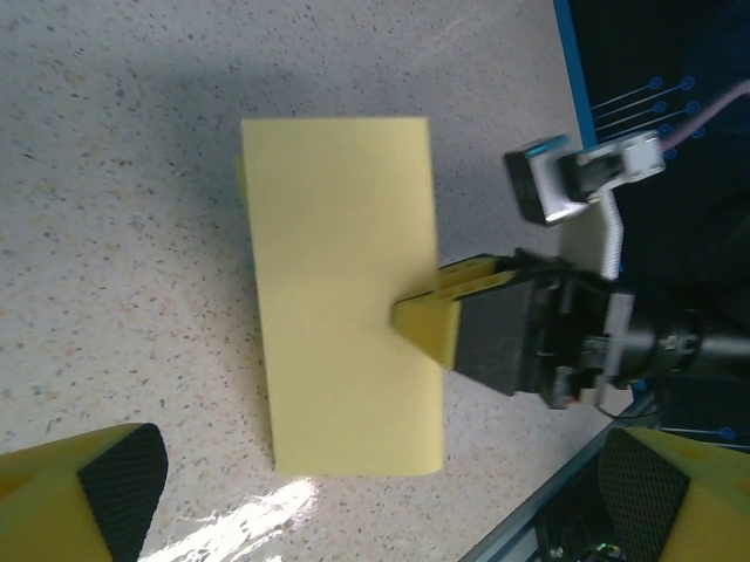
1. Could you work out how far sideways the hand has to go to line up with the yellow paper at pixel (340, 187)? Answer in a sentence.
Measured sideways from the fingers, the position of the yellow paper is 21 millimetres to the left.
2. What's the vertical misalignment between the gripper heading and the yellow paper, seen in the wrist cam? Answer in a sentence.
From the hand camera's perspective, the yellow paper is offset from the gripper centerline by 11 millimetres up.
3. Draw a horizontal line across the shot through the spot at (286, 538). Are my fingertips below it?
No.
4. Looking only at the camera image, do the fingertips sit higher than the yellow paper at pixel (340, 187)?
No.
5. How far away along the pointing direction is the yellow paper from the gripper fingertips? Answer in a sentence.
The forward offset of the yellow paper from the gripper's fingertips along the tool axis is 154 millimetres.
